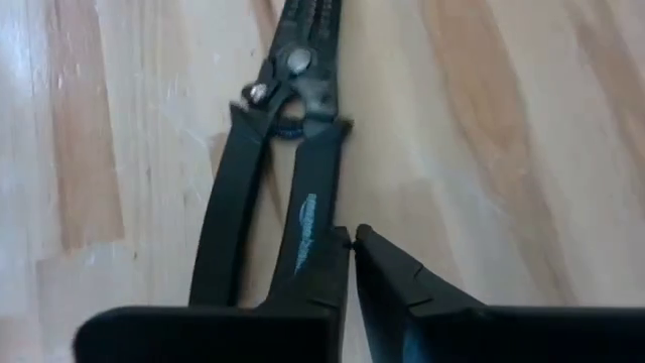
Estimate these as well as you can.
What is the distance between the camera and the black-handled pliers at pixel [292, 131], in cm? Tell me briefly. 14 centimeters, roughly.
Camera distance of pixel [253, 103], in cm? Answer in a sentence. It's roughly 14 centimeters from the lens.
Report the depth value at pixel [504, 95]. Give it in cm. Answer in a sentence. It's 13 centimeters away.
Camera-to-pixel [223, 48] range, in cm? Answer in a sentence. I'd estimate 15 centimeters.
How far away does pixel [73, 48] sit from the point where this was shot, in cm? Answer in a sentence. That's 16 centimeters.
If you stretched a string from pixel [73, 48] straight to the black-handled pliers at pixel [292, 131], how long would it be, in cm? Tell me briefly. roughly 12 centimeters
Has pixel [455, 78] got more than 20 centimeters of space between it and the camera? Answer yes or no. No.
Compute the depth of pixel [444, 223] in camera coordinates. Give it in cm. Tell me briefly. Maybe 13 centimeters.
